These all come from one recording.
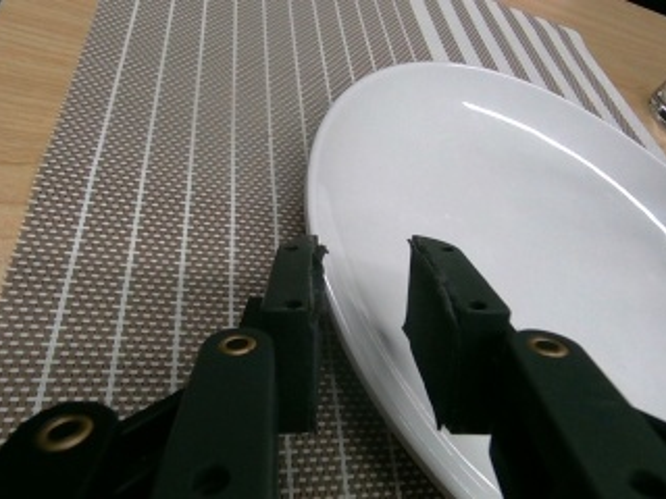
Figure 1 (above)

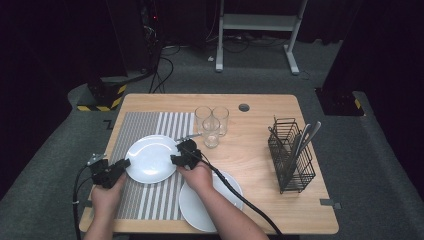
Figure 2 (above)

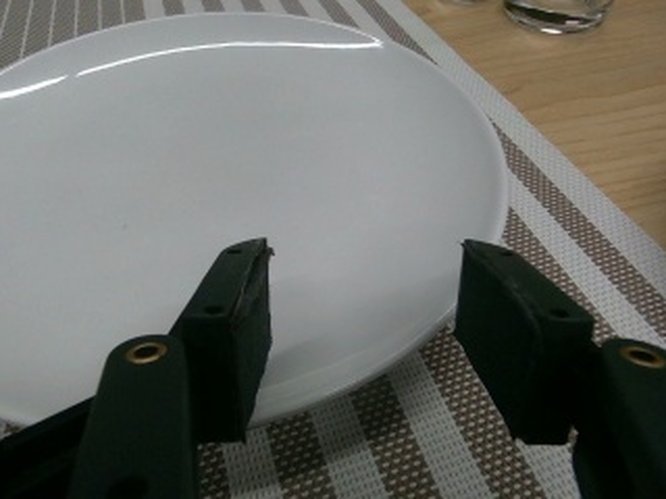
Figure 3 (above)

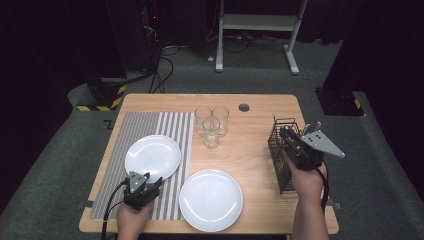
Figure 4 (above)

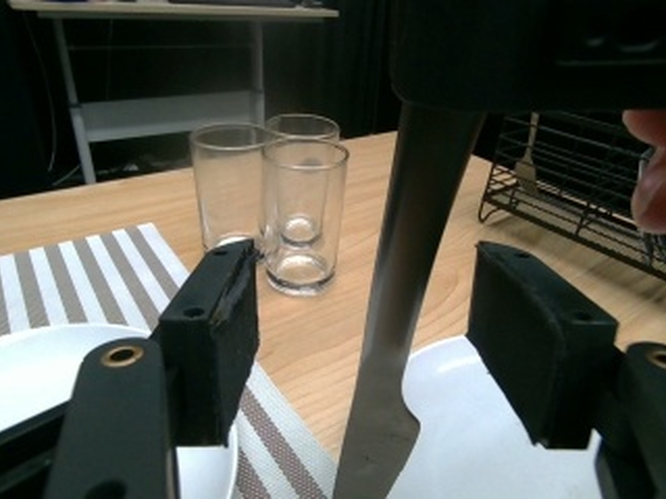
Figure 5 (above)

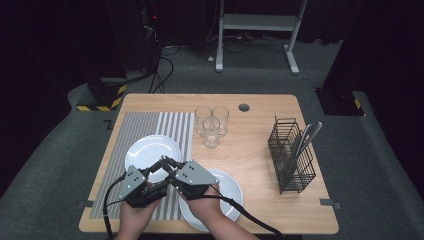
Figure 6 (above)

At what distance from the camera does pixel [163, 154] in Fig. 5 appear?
75.7 in
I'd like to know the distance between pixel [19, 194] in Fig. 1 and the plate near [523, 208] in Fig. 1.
8.8 in
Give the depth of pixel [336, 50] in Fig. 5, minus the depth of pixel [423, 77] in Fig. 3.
71.6 in
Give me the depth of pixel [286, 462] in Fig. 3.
5.1 in
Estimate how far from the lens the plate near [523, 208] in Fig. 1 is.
9.4 in
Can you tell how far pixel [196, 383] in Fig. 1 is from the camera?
2.4 in
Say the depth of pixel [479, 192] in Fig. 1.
9.2 in
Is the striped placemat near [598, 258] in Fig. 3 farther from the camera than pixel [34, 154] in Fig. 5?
no
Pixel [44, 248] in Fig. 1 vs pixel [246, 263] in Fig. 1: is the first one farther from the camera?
no
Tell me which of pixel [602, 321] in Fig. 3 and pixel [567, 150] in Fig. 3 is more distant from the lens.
pixel [567, 150] in Fig. 3
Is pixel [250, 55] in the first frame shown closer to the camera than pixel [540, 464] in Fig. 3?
no
